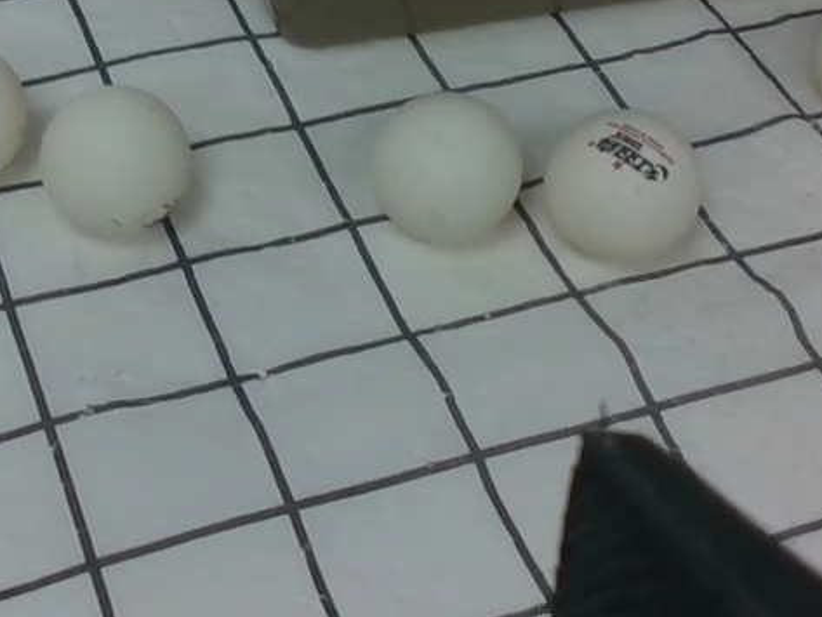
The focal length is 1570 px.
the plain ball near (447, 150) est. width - 0.04 m
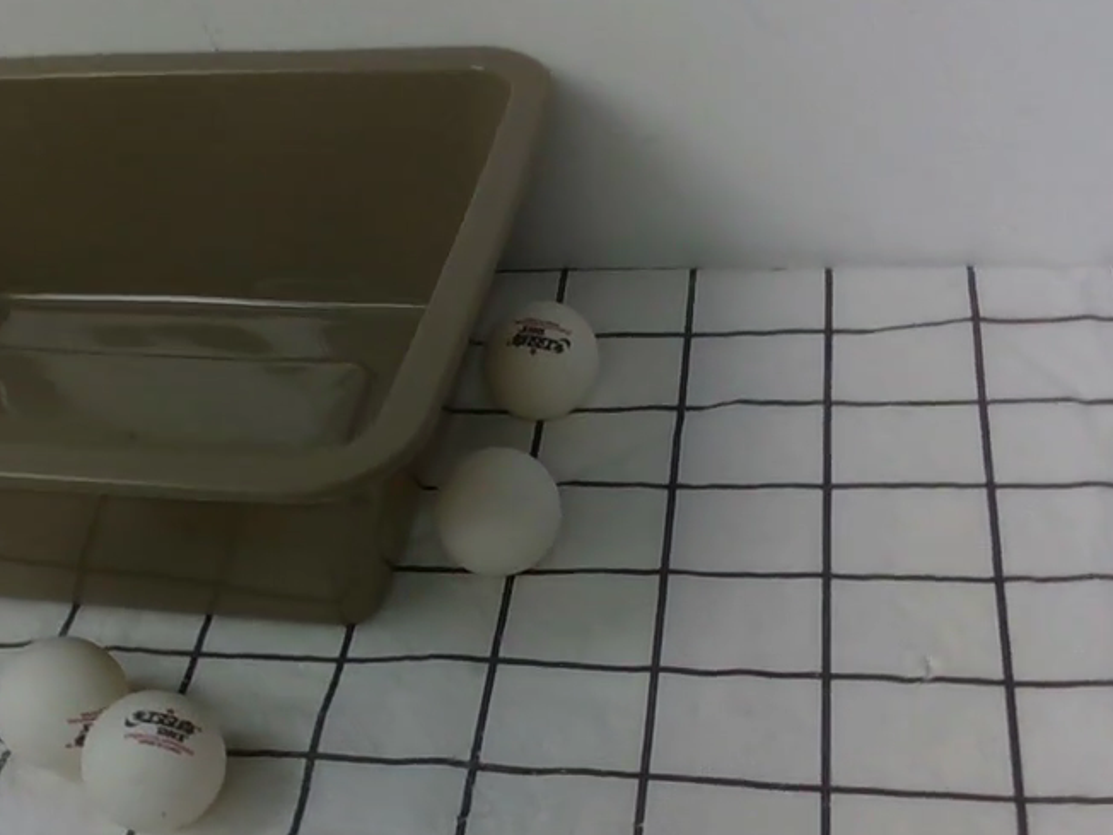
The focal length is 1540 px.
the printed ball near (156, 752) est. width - 0.04 m
